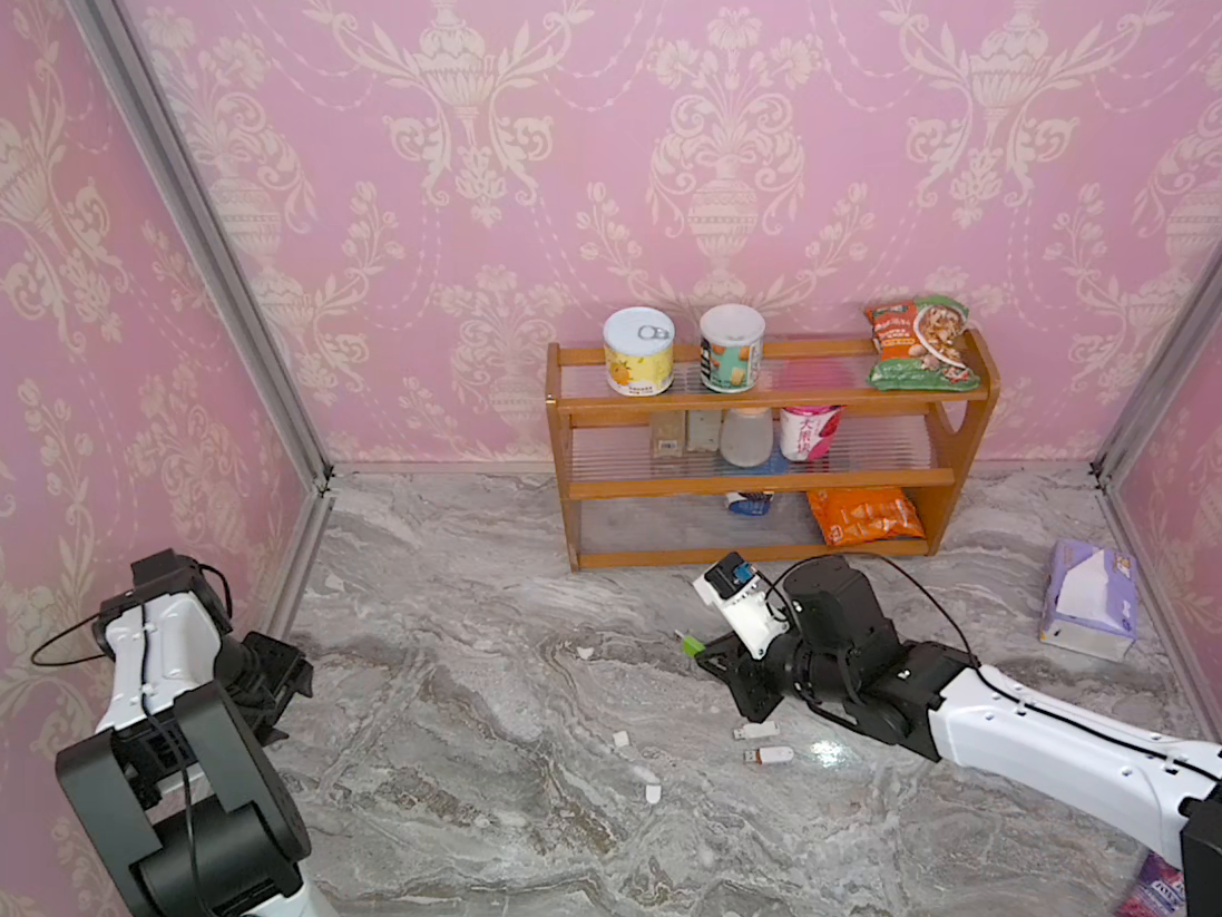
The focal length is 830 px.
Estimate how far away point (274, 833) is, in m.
0.49
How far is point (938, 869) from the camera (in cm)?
86.5
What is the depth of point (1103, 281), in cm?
102.3
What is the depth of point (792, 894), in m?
0.85
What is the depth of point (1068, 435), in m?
1.23
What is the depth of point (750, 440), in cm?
100.2
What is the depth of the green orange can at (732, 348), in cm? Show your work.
Real size ≈ 9.6 cm
Edge pixels: (732, 302), (732, 393)
Size in the image = 393 - 302 = 91 px
Distance = focal length × real size / size in the image = 830 × 9.6 / 91 = 87.6 cm
